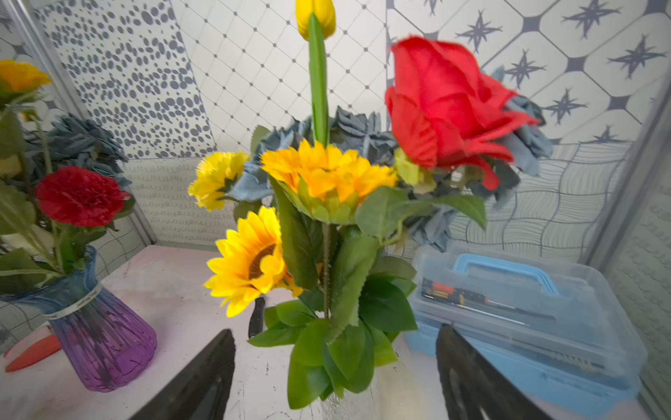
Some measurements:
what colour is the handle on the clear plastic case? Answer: light blue
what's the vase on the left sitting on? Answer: the pale pinkish table
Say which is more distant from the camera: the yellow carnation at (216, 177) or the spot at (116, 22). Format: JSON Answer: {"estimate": "spot at (116, 22)"}
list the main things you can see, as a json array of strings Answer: ["bunch of artificial flowers", "glass vase with flowers", "clear plastic case with a blue handle", "table", "patterned wall panels", "gripper fingers"]
